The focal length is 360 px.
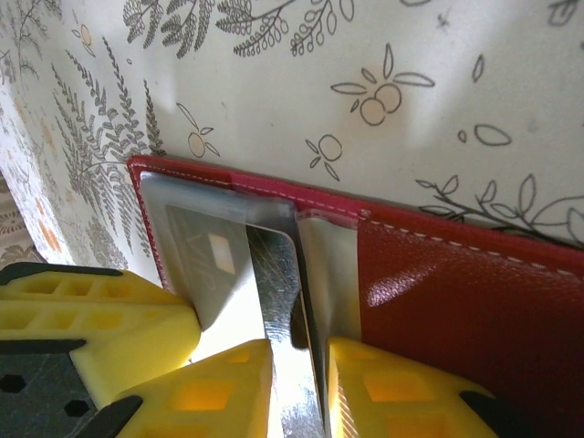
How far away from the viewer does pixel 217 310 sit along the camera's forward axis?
11.6 cm

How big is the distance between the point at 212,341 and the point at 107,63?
0.110 metres

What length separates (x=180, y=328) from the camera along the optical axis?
120mm

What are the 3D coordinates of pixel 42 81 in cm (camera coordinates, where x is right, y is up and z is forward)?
(-14.0, 7.6, 19.5)

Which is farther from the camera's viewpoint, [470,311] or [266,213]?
[266,213]

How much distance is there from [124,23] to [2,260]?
60.4cm

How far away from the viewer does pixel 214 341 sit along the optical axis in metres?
0.126

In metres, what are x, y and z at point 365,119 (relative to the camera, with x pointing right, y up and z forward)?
(0.013, 0.018, 0.066)

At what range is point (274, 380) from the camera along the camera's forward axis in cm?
10.7

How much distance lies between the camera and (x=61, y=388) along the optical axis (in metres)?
0.095

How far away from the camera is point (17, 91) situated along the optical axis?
24.5 centimetres

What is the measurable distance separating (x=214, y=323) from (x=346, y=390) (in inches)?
2.64

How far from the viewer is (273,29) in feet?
0.239

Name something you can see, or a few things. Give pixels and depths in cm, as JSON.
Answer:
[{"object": "dark card", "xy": [279, 291], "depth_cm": 9.1}]

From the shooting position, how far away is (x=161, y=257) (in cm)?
13.0

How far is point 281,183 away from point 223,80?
0.031m

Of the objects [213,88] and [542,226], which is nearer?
[542,226]

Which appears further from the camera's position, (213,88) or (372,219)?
(213,88)
